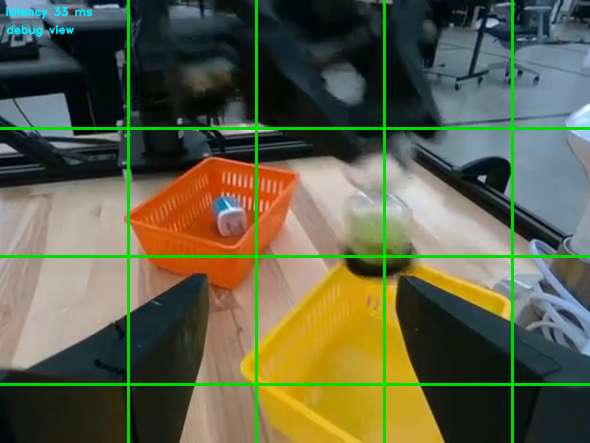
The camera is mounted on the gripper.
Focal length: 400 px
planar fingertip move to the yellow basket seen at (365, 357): Right 6.2cm, then down 13.7cm
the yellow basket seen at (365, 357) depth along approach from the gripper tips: 14.1cm
